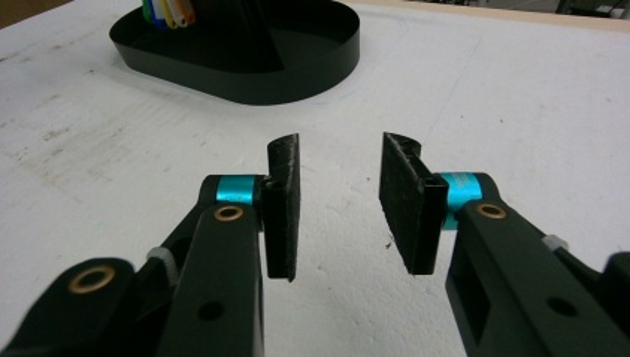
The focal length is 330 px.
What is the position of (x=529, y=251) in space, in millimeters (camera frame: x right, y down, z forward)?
(41, 14, 62)

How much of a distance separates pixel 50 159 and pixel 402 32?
342 millimetres

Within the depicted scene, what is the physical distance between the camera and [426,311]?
0.146m

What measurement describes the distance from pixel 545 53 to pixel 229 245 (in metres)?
0.325

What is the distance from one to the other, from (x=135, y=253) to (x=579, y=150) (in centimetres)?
27.5

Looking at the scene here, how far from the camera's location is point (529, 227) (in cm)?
6.9

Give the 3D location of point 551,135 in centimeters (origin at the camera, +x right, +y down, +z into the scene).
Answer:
(15.4, -2.8, 21.0)

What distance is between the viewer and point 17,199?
23.1 centimetres

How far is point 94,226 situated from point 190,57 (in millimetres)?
222

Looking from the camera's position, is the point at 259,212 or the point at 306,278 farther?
the point at 306,278

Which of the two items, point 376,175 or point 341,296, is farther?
point 376,175

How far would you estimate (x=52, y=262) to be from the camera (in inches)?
7.46

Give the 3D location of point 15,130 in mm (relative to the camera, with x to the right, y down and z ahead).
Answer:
(-275, -44, 296)

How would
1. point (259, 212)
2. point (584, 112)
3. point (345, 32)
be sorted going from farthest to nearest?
point (345, 32) > point (584, 112) > point (259, 212)

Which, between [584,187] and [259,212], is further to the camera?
[584,187]

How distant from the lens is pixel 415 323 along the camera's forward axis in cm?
14.3

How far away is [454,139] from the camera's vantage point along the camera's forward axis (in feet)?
0.717

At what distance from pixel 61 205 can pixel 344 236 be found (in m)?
0.195

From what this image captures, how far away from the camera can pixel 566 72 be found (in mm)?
255

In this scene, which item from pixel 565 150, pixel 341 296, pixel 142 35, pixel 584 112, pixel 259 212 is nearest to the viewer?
pixel 259 212

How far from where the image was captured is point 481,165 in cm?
20.1

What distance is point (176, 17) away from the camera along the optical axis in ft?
1.225

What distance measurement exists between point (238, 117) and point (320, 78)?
0.244ft
